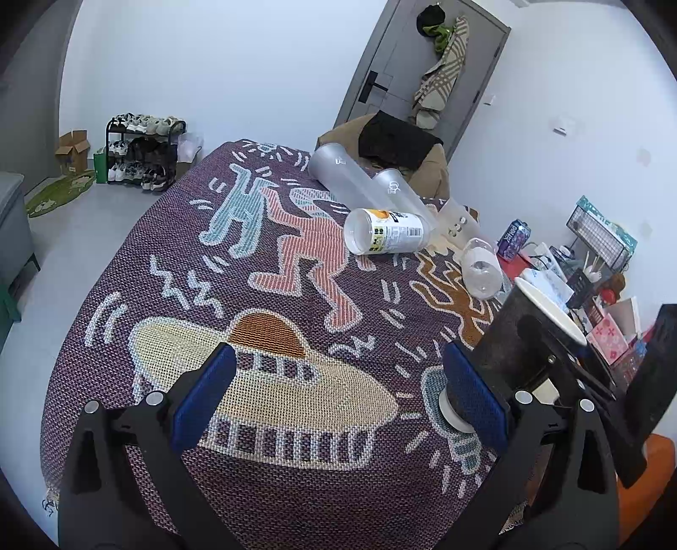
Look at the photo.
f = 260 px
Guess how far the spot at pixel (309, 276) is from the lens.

~11.6 inches

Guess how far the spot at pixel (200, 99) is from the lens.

~50.4 inches

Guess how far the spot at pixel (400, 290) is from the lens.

~13.3 inches

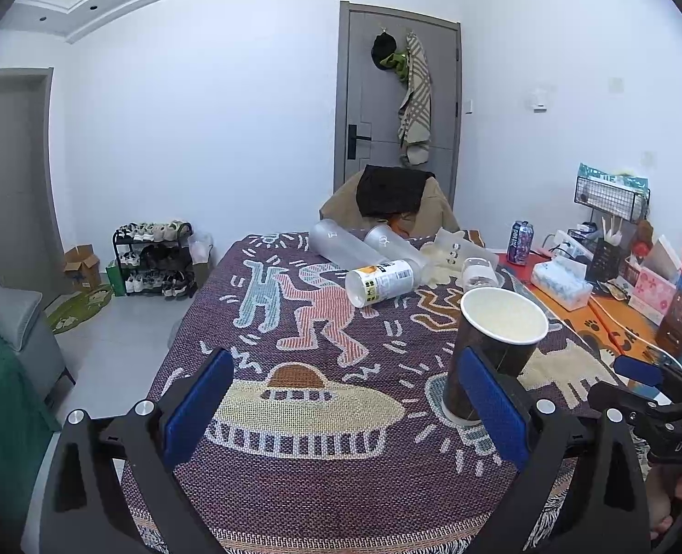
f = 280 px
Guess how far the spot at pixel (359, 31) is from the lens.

~52.9 inches

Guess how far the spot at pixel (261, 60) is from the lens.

~54.6 inches

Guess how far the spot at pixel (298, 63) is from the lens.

~56.3 inches

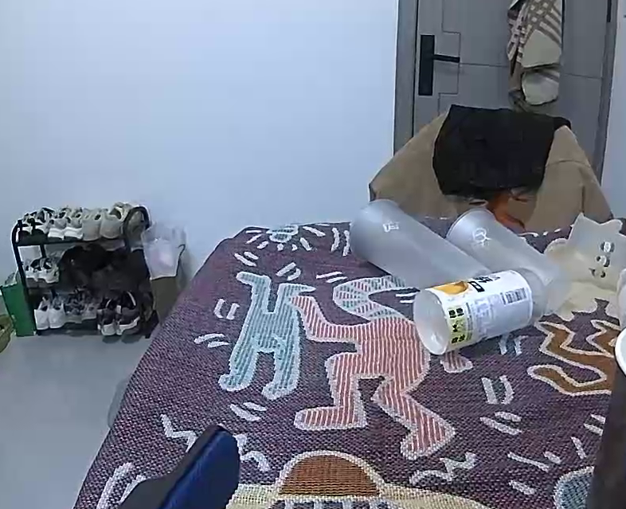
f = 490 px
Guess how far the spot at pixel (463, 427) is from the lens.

~13.7 inches

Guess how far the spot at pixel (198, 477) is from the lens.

~3.8 inches

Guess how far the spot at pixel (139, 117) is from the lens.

~73.7 inches

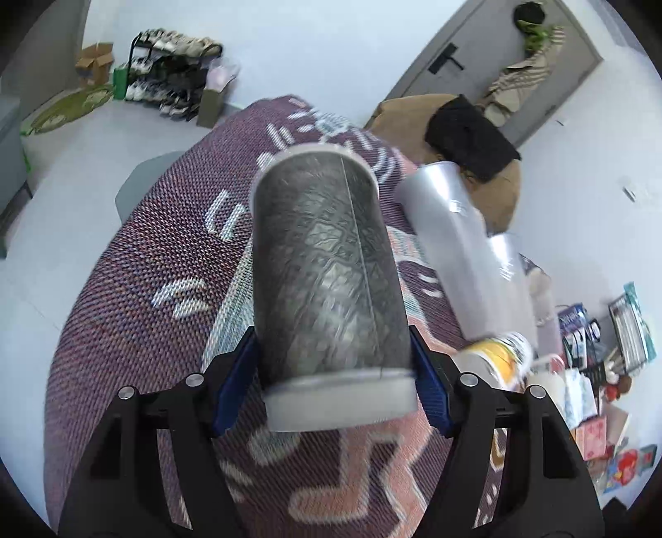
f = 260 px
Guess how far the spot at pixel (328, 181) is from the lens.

~4.7 inches

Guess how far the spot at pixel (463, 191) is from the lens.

~9.6 inches

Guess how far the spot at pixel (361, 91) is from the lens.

~48.0 inches

